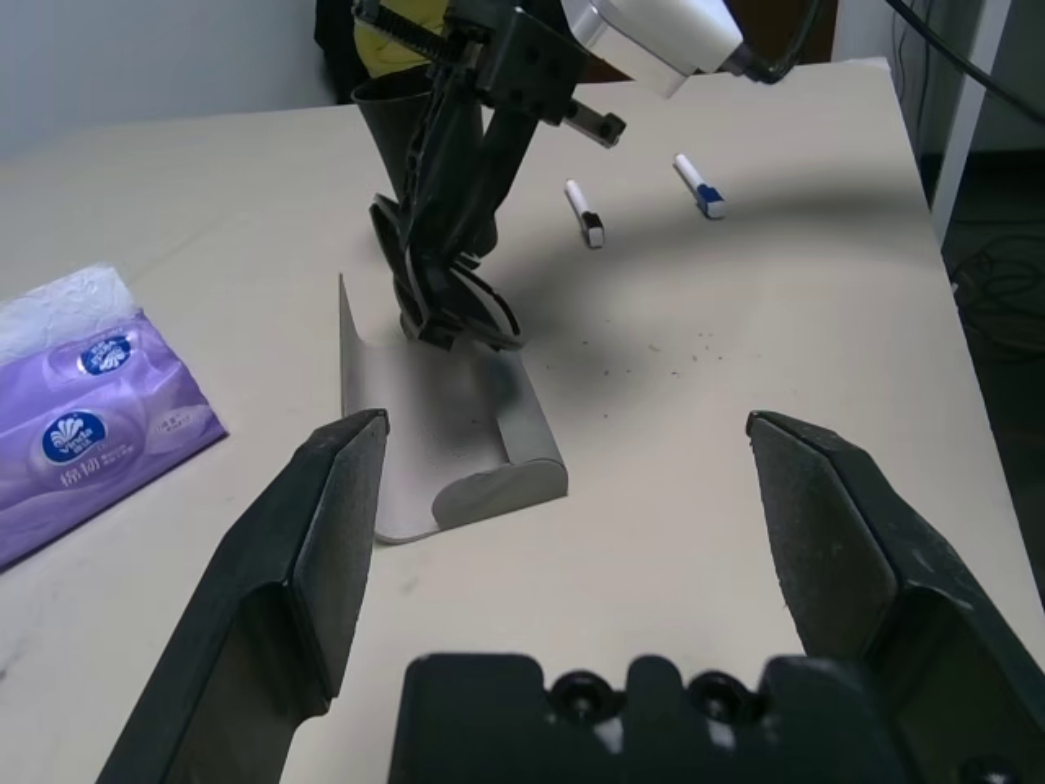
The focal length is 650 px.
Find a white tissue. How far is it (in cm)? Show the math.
Location: (88, 301)
Edges: (49, 284), (71, 338)
Apparent span = √((71 - 49)² + (338 - 284)²) = 58 px
Real span ≈ 2.7 cm
Distance = focal length · real span / apparent span = 650 · 2.7 / 58 = 30.3 cm
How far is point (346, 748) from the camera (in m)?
0.201
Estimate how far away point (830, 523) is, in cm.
9.3
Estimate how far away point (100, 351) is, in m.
0.296
